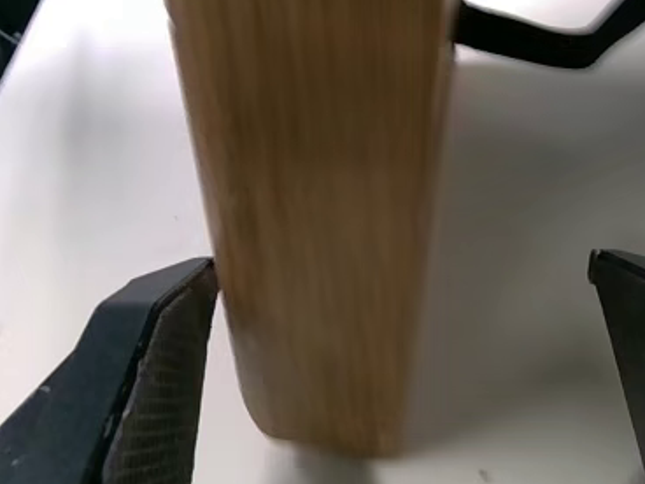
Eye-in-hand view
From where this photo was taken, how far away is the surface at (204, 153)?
8.3 cm.
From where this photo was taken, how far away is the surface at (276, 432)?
11.4 cm.
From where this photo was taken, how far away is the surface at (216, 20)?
7.2 cm.
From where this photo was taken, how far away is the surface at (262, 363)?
10.0 cm.
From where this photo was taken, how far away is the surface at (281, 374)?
10.0 cm.
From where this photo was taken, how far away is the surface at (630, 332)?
8.9 cm.
